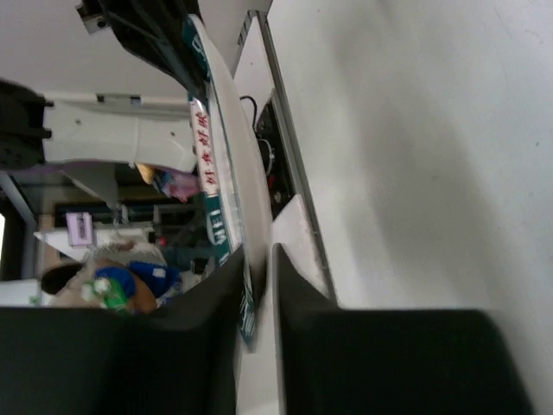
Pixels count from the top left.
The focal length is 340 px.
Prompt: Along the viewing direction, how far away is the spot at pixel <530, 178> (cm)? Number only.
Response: 21.7

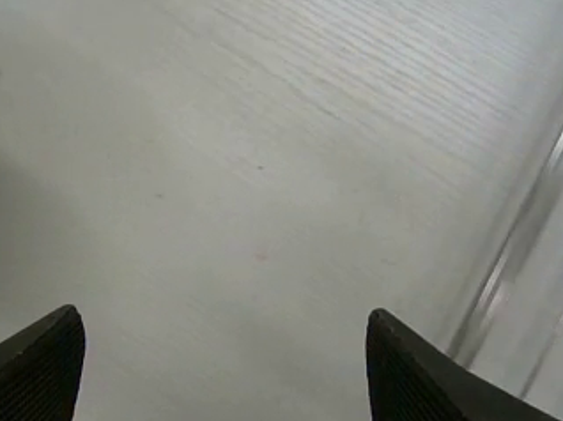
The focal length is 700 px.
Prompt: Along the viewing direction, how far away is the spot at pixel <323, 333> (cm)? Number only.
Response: 37.4

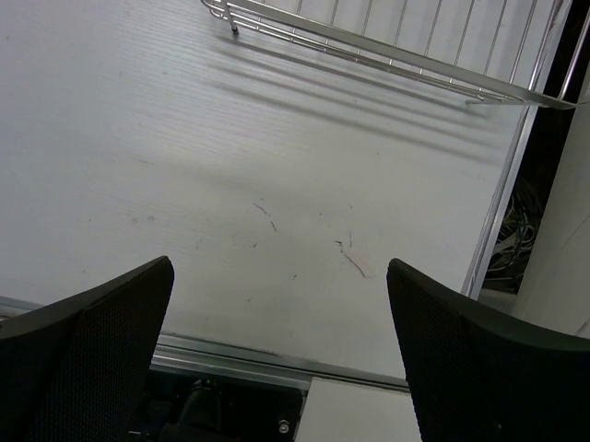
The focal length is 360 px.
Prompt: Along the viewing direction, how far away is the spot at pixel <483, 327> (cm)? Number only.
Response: 7.9

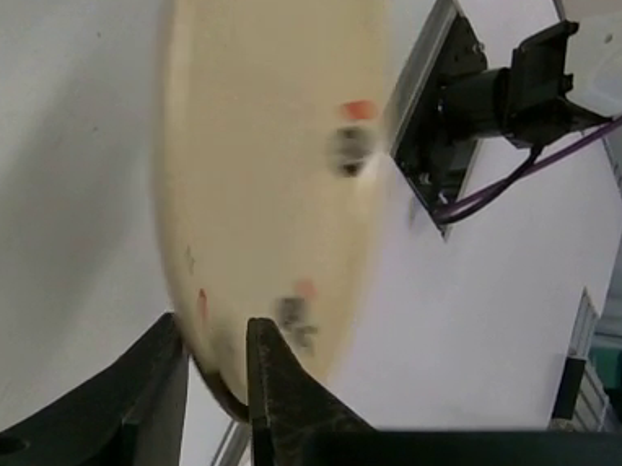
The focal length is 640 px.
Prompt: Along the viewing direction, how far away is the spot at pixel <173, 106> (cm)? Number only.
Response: 11.9

